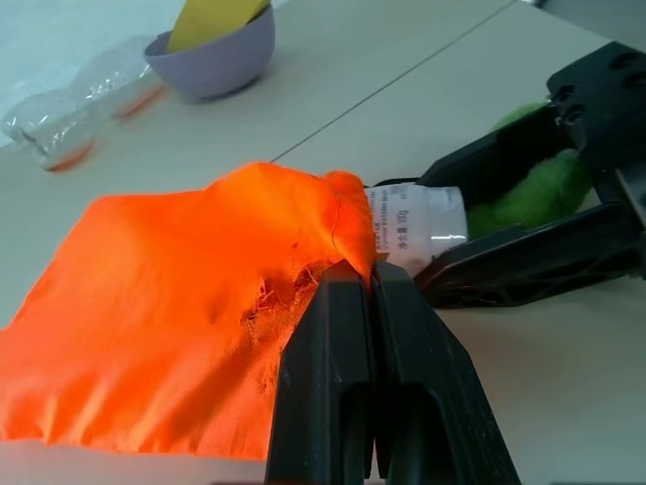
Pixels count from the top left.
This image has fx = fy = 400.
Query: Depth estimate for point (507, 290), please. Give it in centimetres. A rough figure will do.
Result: Approx. 13cm
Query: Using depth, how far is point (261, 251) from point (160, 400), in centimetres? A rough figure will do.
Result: Approx. 5cm
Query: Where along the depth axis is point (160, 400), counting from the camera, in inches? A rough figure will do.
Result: Approx. 5in
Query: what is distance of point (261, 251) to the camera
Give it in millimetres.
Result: Approx. 125mm
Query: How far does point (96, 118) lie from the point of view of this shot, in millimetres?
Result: Approx. 433mm
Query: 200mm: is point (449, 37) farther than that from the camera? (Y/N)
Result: Y
